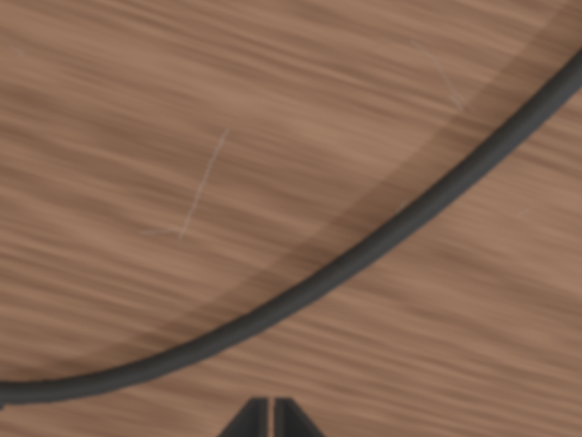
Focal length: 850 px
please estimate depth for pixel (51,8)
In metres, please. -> Pixel (51,8) sits about 0.19 m away.
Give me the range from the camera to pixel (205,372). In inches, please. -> It's roughly 10 in from the lens.
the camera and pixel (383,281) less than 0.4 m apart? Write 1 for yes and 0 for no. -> 1
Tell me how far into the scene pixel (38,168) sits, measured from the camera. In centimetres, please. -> I'd say 21 cm.
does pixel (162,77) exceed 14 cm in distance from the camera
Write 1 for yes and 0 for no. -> 1
